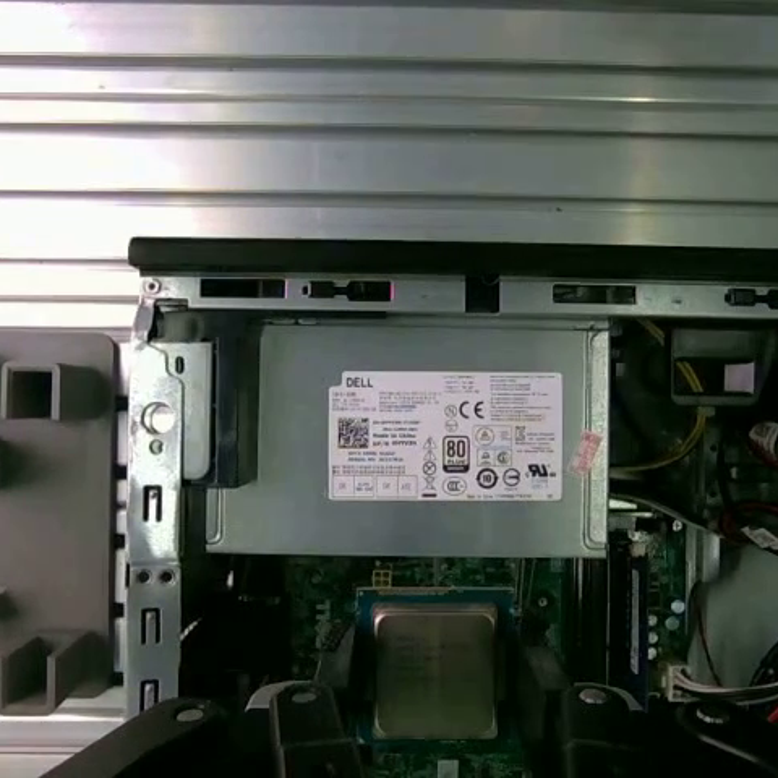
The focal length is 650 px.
The cpu near (433, 662) is approximately 28 mm in width.
